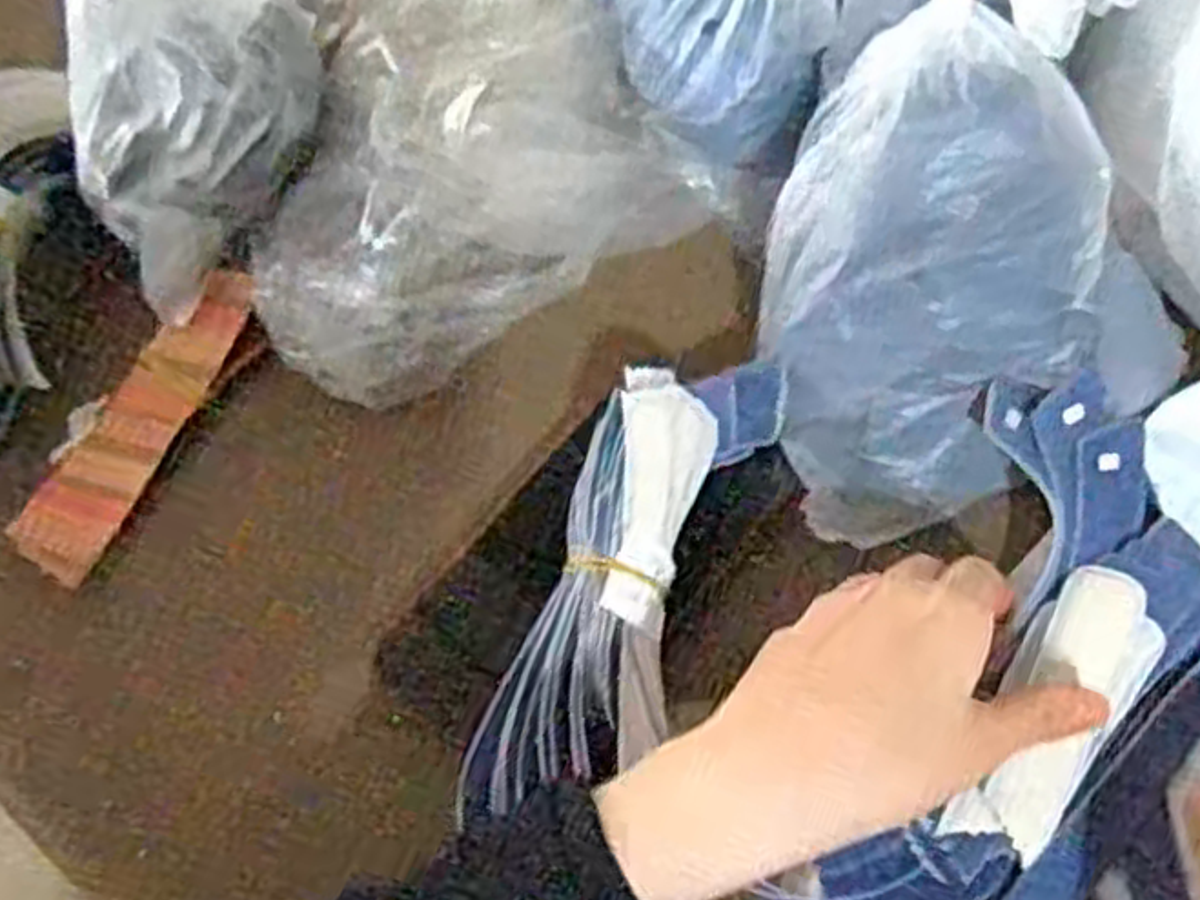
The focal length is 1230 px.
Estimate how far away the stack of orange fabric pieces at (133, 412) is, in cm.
45.7
